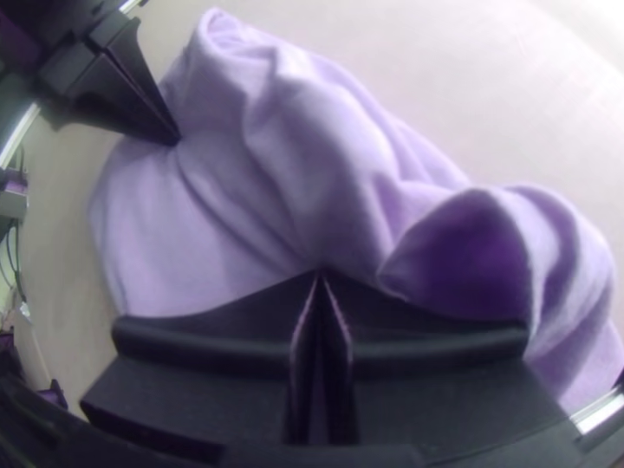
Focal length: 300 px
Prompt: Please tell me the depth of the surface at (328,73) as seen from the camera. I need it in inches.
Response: 5.2 in

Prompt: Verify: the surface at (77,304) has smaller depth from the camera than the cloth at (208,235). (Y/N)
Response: N

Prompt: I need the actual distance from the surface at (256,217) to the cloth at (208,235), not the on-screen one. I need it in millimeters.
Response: 29 mm

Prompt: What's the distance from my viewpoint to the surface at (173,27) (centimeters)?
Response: 19.8 cm

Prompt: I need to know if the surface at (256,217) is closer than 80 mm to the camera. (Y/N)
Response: N

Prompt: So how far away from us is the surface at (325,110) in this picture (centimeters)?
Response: 11.0 cm

